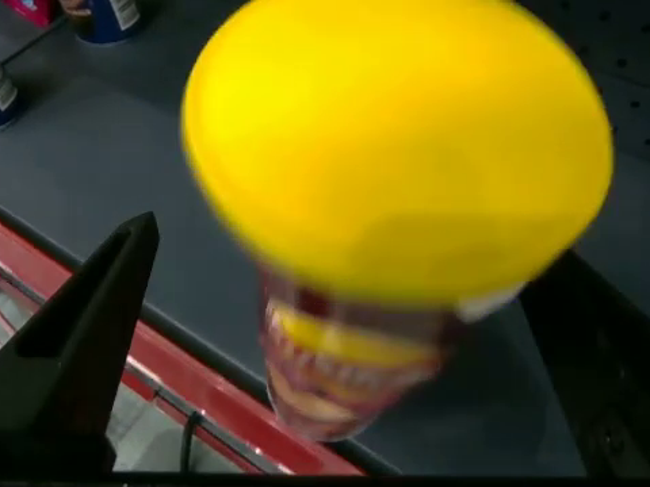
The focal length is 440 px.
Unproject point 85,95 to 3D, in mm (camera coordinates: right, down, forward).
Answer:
(-205, -127, 367)

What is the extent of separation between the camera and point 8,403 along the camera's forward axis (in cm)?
6.4

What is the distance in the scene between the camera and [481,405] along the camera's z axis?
0.820ft

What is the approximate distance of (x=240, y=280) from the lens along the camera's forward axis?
28.2 centimetres

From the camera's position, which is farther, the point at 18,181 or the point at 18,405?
the point at 18,181

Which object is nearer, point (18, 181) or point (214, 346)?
point (214, 346)

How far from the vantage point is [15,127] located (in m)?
0.342

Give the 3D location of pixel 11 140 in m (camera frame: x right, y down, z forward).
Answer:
(-0.250, -0.083, 0.336)

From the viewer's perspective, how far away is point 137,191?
316 mm

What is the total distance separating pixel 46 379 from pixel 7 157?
33.7 centimetres

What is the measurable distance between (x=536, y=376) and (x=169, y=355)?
0.696 feet

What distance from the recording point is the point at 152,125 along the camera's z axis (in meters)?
0.353

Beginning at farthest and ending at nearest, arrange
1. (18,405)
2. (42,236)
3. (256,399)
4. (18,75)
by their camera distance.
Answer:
1. (18,75)
2. (42,236)
3. (256,399)
4. (18,405)

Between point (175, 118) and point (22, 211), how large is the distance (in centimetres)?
13.5

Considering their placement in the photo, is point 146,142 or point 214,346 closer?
point 214,346

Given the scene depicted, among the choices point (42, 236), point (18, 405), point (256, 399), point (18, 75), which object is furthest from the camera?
point (18, 75)

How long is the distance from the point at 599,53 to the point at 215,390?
13.07 inches

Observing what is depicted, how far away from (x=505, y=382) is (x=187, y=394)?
0.186 meters

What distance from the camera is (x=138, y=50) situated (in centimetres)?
40.1

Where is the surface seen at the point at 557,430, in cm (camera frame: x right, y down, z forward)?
(12.4, 10.1, 24.6)

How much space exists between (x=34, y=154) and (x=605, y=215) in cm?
42.6

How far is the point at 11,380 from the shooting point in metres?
0.068

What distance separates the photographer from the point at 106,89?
372 millimetres
